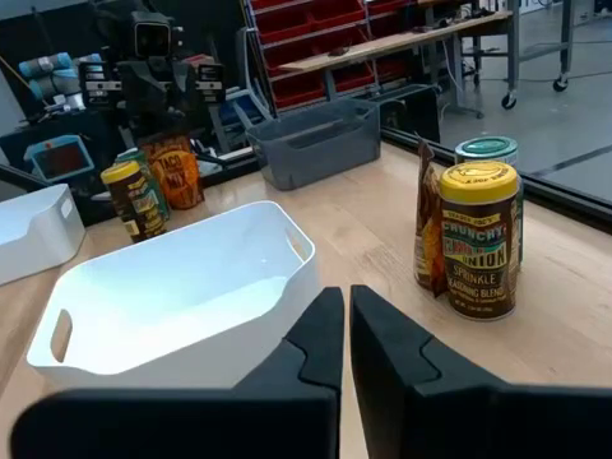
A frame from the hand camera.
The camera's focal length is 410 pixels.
Question: distance from camera to the orange-brown packet located at (427, 260) in centimetres? Reply in plain English.
Answer: Measured from the camera, the orange-brown packet located at (427, 260) is 32.5 centimeters away.

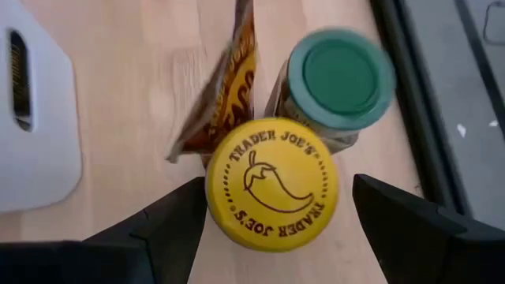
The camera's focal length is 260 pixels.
Question: distance from camera to the orange-brown packet located at (222, 110) in centimetres? Reply in plain English.
Answer: Measured from the camera, the orange-brown packet located at (222, 110) is 8.5 centimeters away.

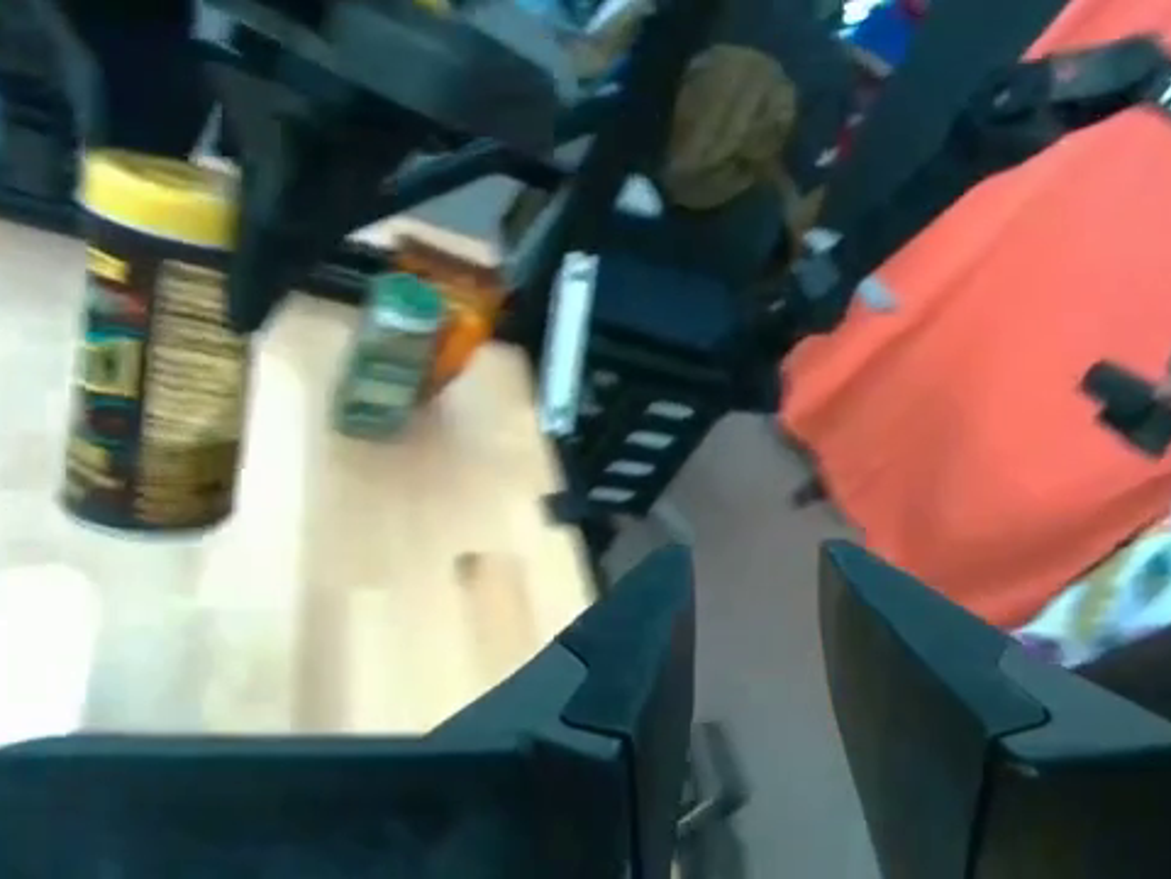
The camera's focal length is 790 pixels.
Question: distance from camera to the yellow-lidded jar located at (159, 416) in centimetres? Reply in plain English.
Answer: Measured from the camera, the yellow-lidded jar located at (159, 416) is 22.9 centimeters away.

